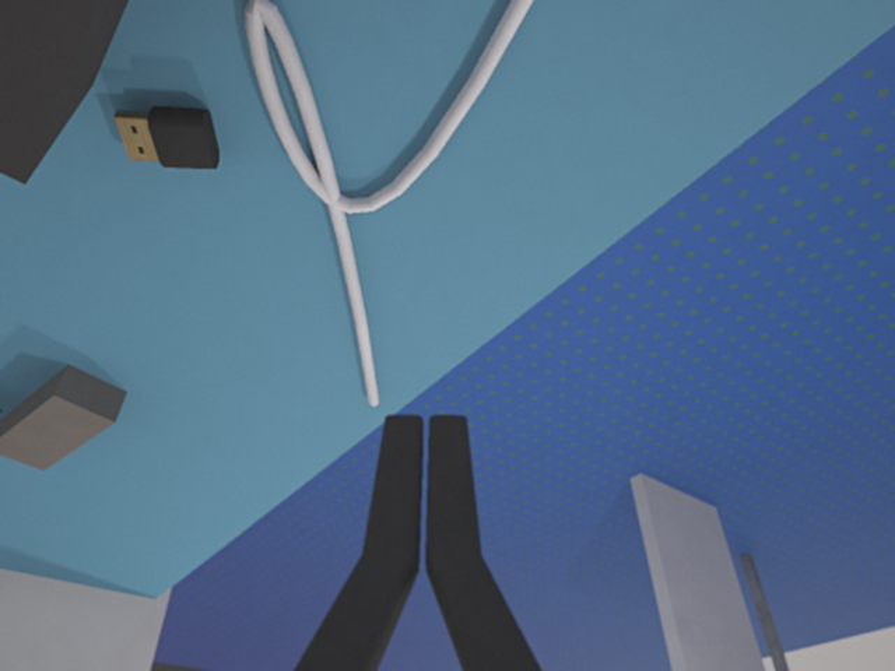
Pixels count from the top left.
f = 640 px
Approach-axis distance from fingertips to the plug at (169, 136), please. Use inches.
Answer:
5in
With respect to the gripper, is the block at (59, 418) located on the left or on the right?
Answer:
Left
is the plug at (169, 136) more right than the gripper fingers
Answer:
No
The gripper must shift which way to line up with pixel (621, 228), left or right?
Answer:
Right
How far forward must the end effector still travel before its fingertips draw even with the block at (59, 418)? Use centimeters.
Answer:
12cm
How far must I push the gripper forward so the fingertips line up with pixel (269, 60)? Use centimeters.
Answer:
14cm
